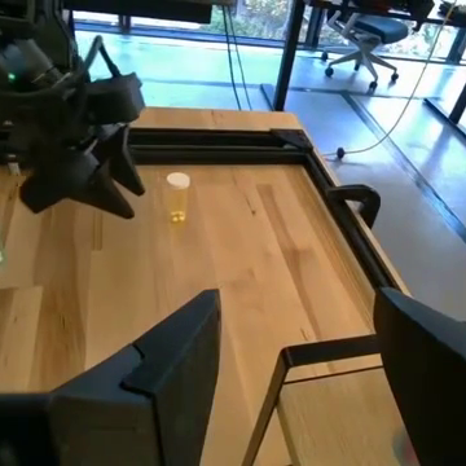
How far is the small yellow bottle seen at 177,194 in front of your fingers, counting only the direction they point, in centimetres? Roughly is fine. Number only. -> 39
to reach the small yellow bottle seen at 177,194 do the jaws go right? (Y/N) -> N
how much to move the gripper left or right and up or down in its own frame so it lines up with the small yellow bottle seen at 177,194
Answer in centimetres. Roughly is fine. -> left by 12 and down by 8
